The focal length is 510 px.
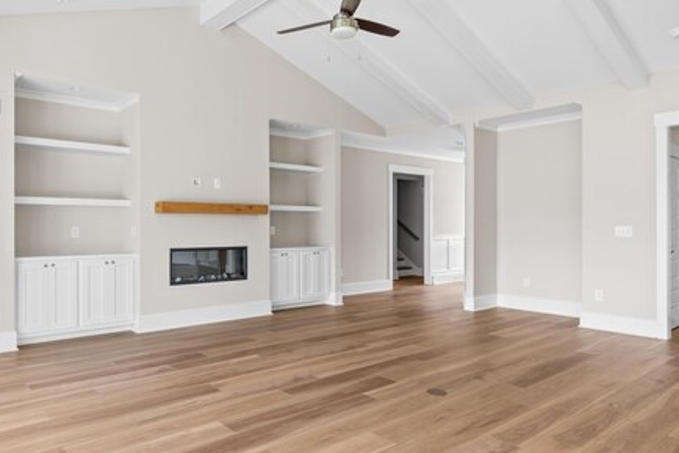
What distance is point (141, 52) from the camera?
17.7 feet

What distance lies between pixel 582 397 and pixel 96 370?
3598 mm

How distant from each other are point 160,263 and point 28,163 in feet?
5.70

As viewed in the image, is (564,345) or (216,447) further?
(564,345)

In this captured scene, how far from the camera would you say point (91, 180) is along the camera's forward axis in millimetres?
5557

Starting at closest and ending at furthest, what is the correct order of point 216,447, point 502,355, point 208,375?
point 216,447
point 208,375
point 502,355

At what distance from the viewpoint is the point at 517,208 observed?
24.8 ft

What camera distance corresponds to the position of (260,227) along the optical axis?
652 cm

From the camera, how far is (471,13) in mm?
5352

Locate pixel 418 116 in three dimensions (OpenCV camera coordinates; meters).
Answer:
(1.12, -1.60, 7.70)

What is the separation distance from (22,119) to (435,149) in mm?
6719

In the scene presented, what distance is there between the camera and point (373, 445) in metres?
2.74

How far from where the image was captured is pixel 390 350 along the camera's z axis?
4834mm

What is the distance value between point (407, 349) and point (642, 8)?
12.0 feet

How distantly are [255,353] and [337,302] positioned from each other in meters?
3.05

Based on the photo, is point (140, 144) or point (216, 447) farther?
point (140, 144)

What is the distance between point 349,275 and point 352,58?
11.9 ft

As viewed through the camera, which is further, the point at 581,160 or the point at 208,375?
the point at 581,160

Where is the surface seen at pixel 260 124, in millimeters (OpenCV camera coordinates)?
(-1032, -1317, 6558)

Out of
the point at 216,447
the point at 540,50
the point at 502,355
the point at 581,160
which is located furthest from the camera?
the point at 581,160

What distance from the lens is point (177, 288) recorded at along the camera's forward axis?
18.7 ft

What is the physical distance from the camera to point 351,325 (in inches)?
237

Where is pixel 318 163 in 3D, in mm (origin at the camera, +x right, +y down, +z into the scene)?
(-341, -953, 7785)
